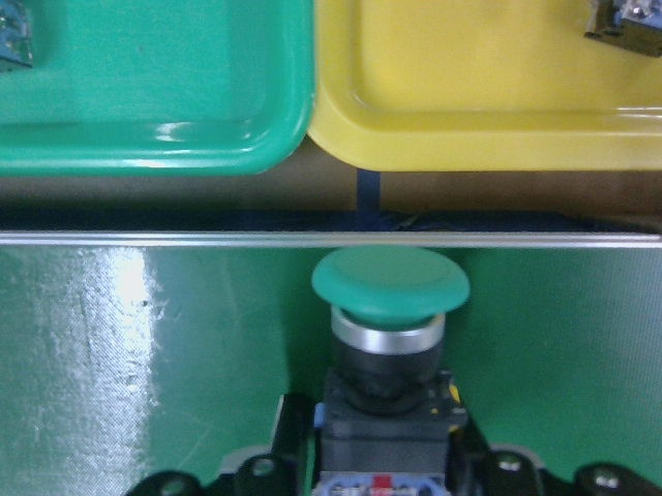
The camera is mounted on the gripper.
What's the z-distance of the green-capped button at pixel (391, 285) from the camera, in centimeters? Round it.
about 12 centimeters

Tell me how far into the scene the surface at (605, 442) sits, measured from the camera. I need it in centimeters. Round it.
about 15 centimeters

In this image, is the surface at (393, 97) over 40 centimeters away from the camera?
no

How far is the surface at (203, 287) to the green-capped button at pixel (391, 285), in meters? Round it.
about 0.06 meters

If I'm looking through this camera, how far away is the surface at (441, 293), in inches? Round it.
about 5 inches

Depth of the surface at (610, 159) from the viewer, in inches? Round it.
about 7 inches

